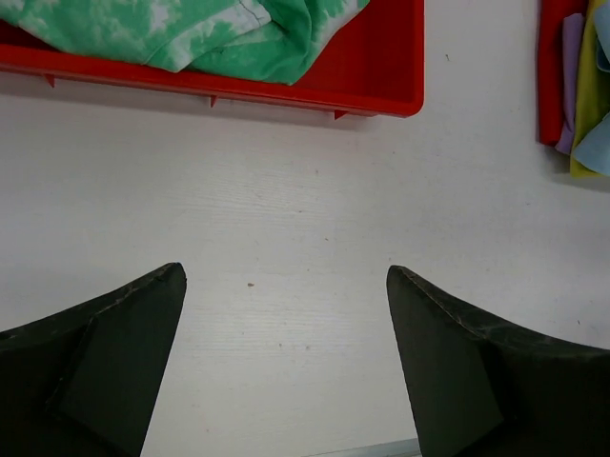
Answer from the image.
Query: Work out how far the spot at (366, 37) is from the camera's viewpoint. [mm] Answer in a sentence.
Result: The spot at (366, 37) appears at a camera distance of 456 mm.
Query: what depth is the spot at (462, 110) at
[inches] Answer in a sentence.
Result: The range from the camera to the spot at (462, 110) is 20.7 in.
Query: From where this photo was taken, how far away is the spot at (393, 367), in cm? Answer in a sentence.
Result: The z-distance from the camera to the spot at (393, 367) is 49.3 cm.
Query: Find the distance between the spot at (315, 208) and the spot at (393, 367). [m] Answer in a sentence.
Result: A straight line from the spot at (315, 208) to the spot at (393, 367) would be 0.236 m long.
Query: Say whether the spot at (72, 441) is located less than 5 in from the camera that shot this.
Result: yes
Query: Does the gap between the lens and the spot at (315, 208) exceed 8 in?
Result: yes
